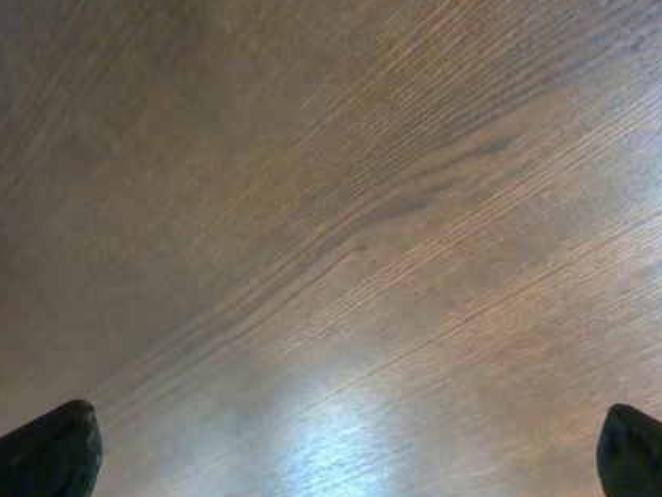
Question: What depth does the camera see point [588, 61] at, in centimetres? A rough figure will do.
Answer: 23 cm

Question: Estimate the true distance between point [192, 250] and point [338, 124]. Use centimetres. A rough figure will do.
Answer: 13 cm

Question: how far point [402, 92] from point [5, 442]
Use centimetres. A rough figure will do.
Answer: 23 cm

